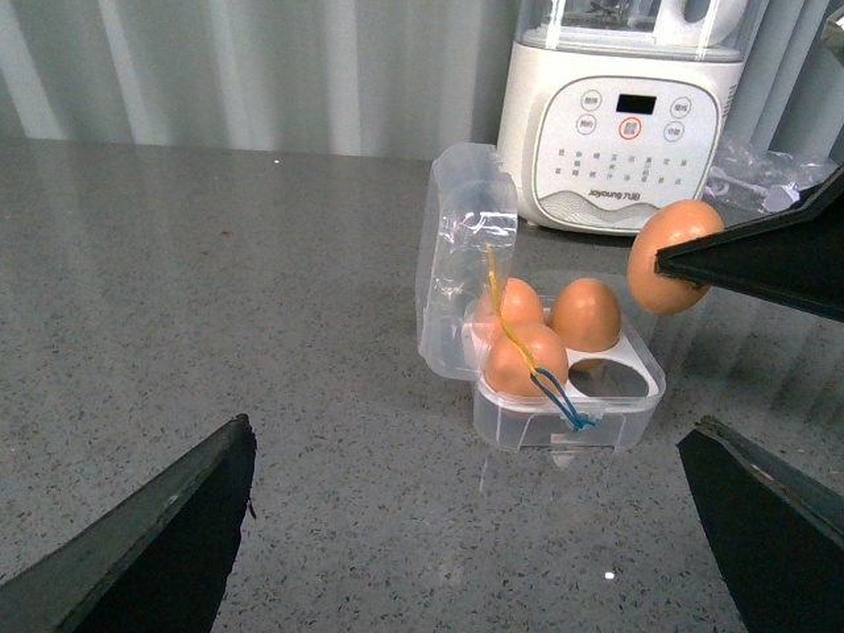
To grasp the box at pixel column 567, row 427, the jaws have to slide right.
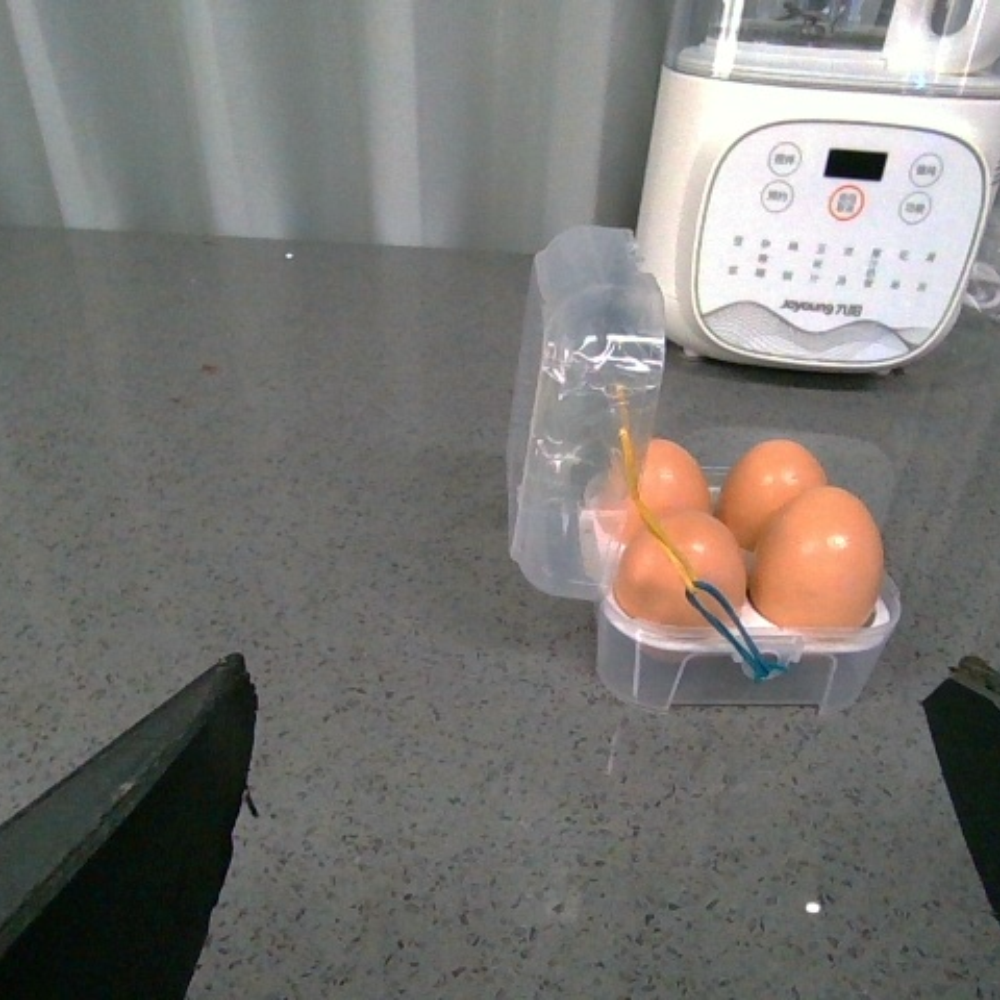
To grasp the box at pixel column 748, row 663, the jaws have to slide right.
